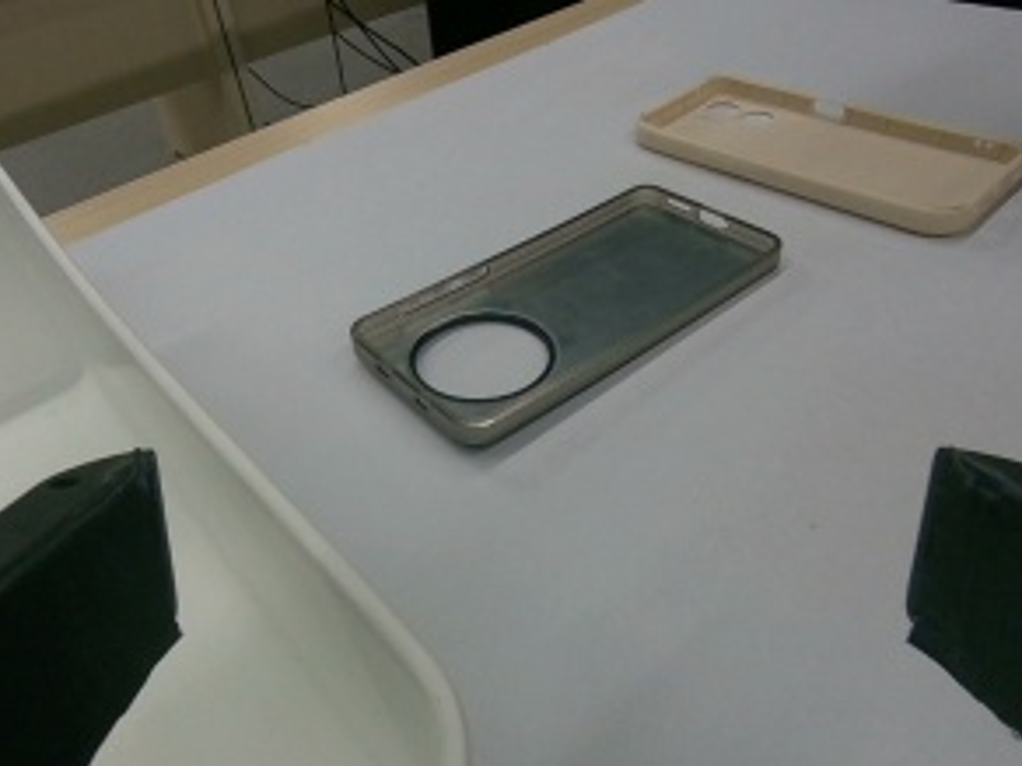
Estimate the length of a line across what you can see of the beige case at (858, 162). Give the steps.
Physical size ≈ 17.4 cm
Edge pixels: (644, 113), (1002, 196)
Size in the image = √((1002 - 644)² + (196 - 113)²) = 367 px
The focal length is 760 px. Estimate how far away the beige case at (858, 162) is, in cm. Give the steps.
Distance = focal length × physical size / size in the image = 760 × 17.4 / 367 = 36.0 cm
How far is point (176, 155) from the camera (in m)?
2.12
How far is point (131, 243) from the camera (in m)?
0.38
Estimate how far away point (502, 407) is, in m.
0.27
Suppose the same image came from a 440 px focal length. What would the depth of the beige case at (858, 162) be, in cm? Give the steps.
Distance = focal length × physical size / size in the image = 440 × 17.4 / 367 = 20.9 cm
